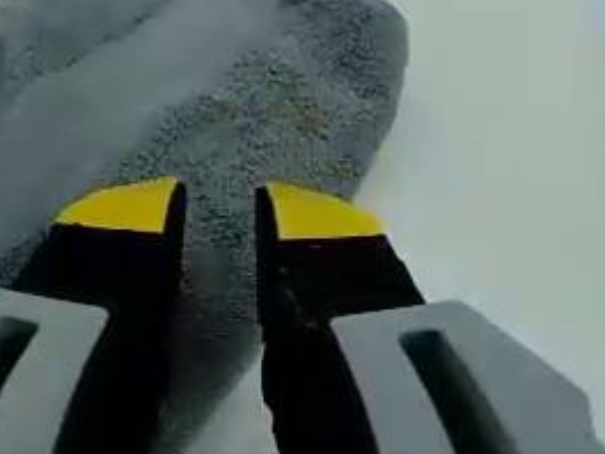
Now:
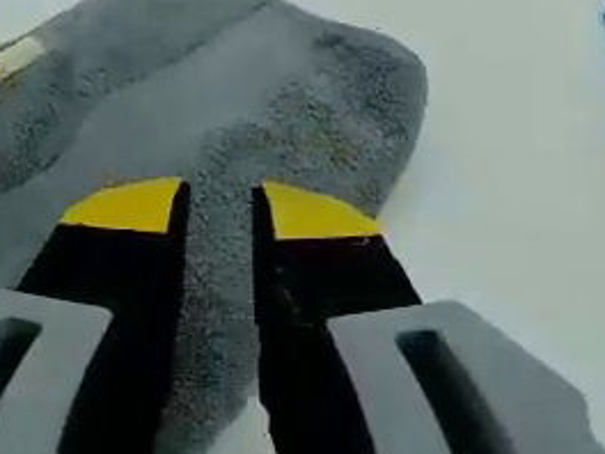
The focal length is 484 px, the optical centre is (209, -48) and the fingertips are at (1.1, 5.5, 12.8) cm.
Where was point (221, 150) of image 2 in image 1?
[165, 128]
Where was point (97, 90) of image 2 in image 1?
[25, 73]
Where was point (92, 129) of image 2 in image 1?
[21, 115]
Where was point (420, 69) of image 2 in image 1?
[398, 21]
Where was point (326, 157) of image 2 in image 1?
[292, 126]
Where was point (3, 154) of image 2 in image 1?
out of view
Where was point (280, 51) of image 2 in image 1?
[238, 15]
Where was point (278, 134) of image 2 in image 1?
[237, 105]
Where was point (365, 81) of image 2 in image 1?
[337, 37]
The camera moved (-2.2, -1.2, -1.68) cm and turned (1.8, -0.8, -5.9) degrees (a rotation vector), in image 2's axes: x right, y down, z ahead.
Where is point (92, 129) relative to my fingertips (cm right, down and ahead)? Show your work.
In image 1: (21, 115)
Lens distortion: too large to triangulate
Depth ≈ 18.7 cm
Right of the camera ≈ -4.9 cm
Down from the camera ≈ 7.3 cm
Offset = (right, down, depth) - fingertips = (-4.9, 7.3, 18.7) - (1.1, 5.5, 12.8) = (-6.0, 1.8, 5.9) cm
Between the fingers? no
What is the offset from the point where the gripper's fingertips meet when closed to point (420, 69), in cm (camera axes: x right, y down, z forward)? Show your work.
In image 1: (398, 21)
Lens distortion: too large to triangulate
Depth ≈ 22.3 cm
Right of the camera ≈ 10.6 cm
Down from the camera ≈ 5.9 cm
Offset = (right, down, depth) - fingertips = (10.6, 5.9, 22.3) - (1.1, 5.5, 12.8) = (9.5, 0.4, 9.5) cm
Between the fingers? no
